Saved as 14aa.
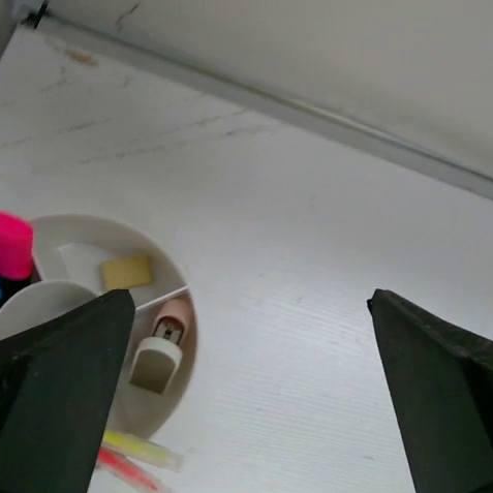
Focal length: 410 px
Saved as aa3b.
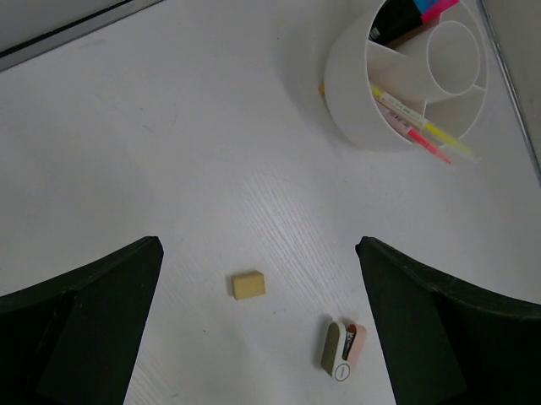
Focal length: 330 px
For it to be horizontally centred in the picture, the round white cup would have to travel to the left.
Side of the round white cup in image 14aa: left.
